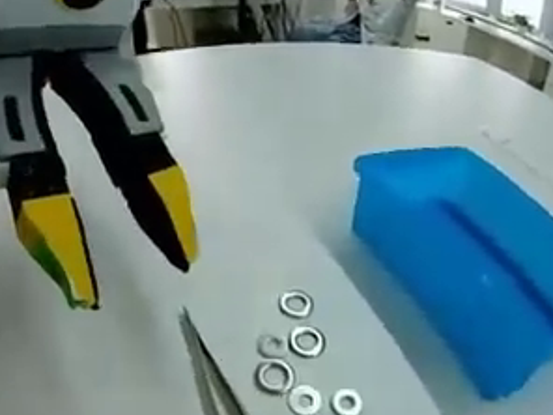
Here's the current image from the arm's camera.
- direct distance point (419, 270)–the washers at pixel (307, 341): 7.8 cm
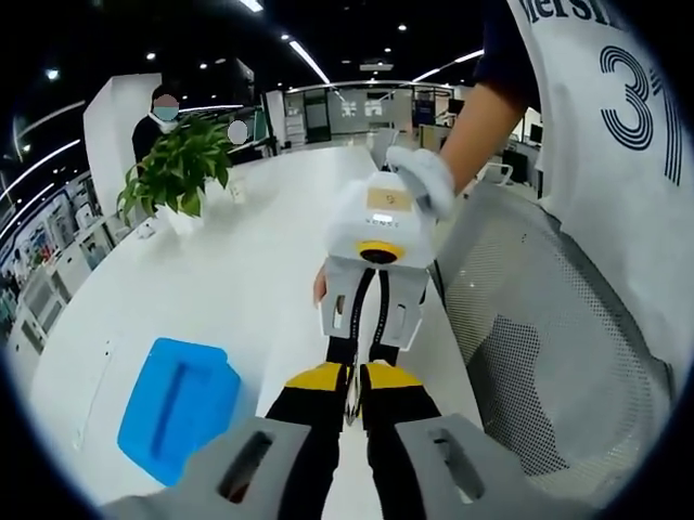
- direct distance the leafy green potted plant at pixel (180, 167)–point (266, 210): 28.8 cm
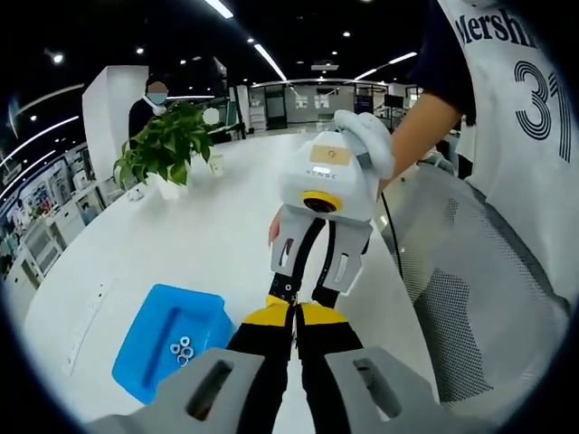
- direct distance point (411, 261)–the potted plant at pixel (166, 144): 64.9 cm
